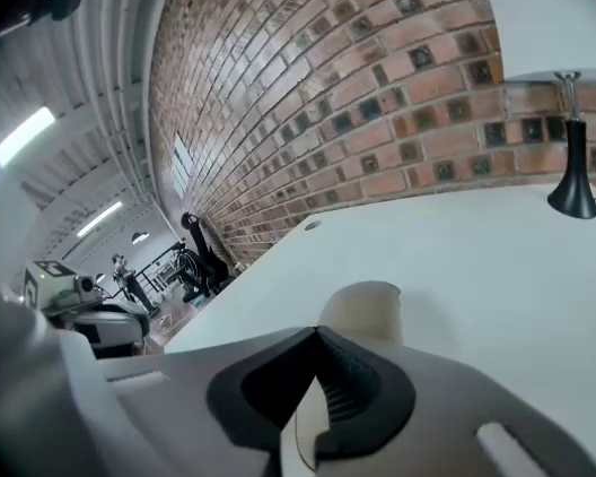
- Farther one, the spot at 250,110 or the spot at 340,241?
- the spot at 250,110
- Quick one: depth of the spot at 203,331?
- approximately 0.305m
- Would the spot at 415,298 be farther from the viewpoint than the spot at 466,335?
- yes
